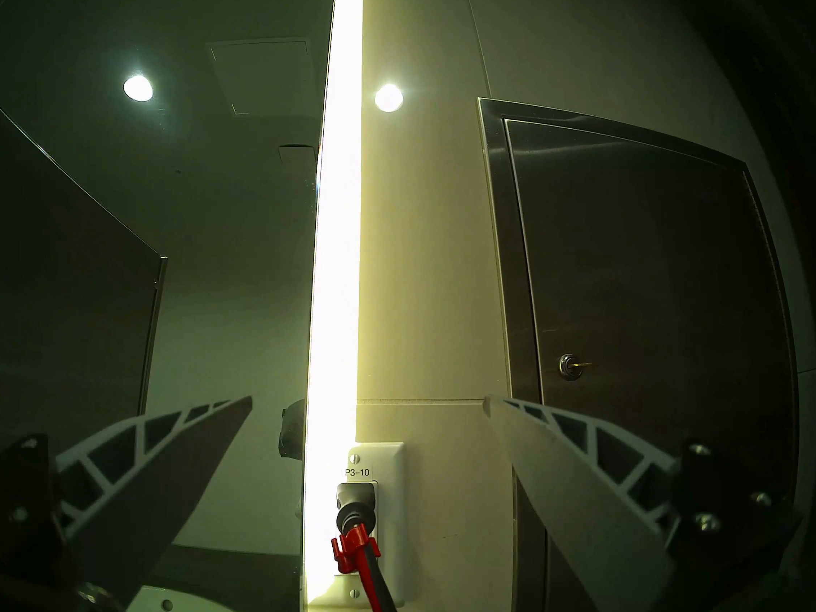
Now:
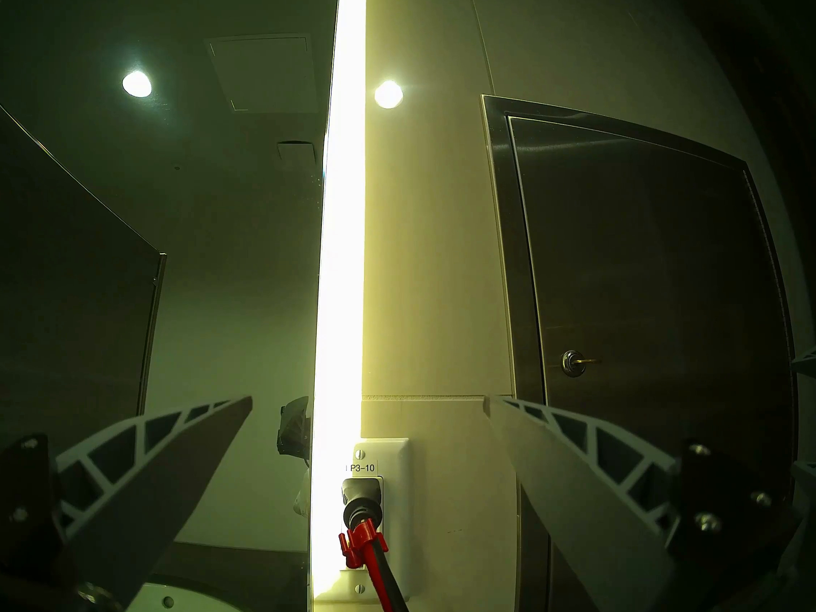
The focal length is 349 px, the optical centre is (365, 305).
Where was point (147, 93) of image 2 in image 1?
[148, 97]
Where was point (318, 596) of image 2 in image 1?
[312, 600]
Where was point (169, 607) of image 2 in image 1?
[167, 610]
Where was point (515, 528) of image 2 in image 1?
[511, 533]
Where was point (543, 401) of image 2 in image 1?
[542, 403]
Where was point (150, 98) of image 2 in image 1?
[151, 102]
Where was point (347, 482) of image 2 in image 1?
[341, 486]
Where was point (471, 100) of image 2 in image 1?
[467, 103]
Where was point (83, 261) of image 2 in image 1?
[83, 263]
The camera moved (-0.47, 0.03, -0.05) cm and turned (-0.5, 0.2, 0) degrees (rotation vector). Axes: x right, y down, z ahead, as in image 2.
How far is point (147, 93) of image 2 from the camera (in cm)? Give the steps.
Match in image 1: (148, 97)
Lens distortion: too large to triangulate
Depth by eye ≈ 151.7 cm
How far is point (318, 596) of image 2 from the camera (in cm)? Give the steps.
Match in image 1: (312, 600)
Lens distortion: too large to triangulate
Depth by eye ≈ 22.5 cm
